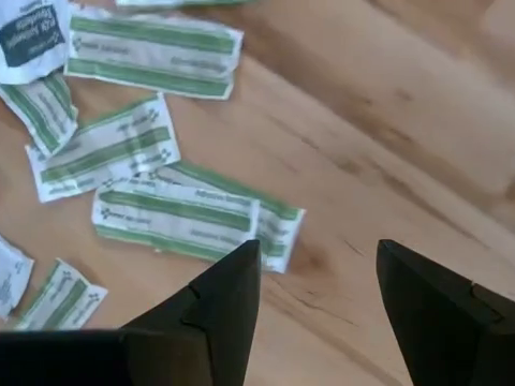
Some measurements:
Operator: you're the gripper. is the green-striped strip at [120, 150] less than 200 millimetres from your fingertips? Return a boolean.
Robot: true
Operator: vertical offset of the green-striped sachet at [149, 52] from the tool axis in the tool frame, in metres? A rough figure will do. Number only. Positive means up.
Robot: 0.06
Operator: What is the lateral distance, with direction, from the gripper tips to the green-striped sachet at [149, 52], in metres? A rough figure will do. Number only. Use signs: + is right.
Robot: -0.08
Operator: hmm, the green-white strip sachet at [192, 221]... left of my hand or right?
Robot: left
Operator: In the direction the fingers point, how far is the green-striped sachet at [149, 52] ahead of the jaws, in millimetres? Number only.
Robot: 81
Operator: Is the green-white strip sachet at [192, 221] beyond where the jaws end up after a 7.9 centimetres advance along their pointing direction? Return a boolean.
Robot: false
